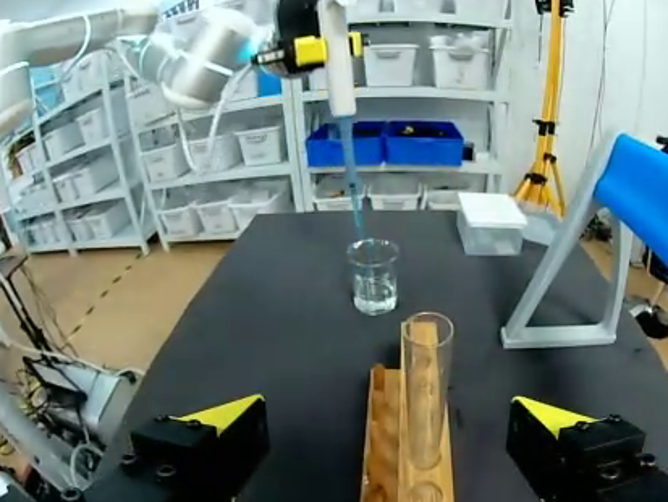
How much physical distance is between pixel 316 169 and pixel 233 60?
1.435 m

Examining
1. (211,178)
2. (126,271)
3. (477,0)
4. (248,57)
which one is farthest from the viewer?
(126,271)

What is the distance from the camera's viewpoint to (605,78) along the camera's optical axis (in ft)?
5.335

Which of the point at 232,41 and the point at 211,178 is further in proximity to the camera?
the point at 211,178

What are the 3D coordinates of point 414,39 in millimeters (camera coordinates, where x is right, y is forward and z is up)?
(437, 1780, 1317)

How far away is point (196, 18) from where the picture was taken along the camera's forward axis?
159.0cm

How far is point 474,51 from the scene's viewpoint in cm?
135.5

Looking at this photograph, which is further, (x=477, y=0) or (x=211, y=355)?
(x=477, y=0)

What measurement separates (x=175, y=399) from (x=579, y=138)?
2.652 metres

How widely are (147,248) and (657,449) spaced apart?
291.2 centimetres

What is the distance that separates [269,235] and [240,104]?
145.3 centimetres

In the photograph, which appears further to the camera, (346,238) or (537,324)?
(346,238)

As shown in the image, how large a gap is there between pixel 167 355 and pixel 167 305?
1619mm

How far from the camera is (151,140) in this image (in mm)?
2478

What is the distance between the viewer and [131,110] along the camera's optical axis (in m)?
1.835

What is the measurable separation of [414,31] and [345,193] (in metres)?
1.139

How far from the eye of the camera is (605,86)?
165.7 centimetres

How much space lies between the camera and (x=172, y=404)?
347 millimetres

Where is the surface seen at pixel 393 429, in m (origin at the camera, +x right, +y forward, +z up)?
(0.051, 0.280, -0.164)

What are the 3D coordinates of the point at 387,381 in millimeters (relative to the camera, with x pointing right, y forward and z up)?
(53, 332, -134)

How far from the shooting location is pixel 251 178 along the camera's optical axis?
7.916 ft

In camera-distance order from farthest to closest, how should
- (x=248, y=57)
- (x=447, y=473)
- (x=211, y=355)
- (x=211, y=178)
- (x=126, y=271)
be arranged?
(x=126, y=271), (x=211, y=178), (x=248, y=57), (x=211, y=355), (x=447, y=473)

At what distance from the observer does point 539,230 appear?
53.2 centimetres
